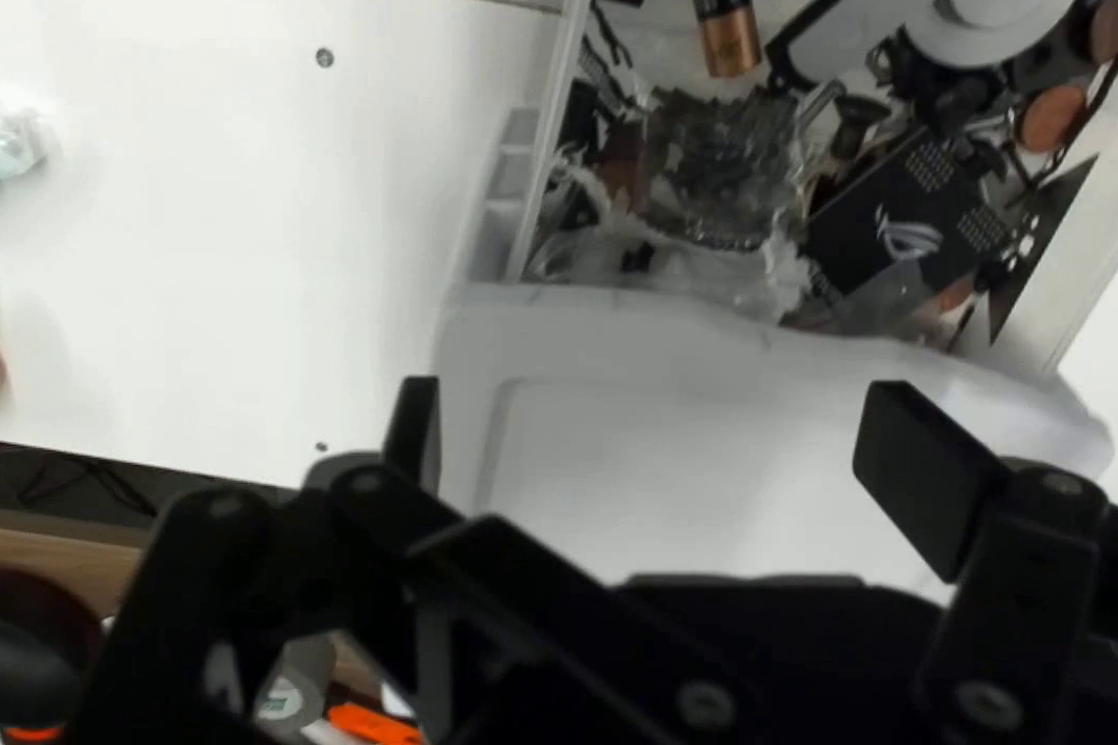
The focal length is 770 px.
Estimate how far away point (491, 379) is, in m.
0.202
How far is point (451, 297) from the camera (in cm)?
19.7
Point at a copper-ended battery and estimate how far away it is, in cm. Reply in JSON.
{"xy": [729, 41], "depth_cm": 19.7}
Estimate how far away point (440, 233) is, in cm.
37.0
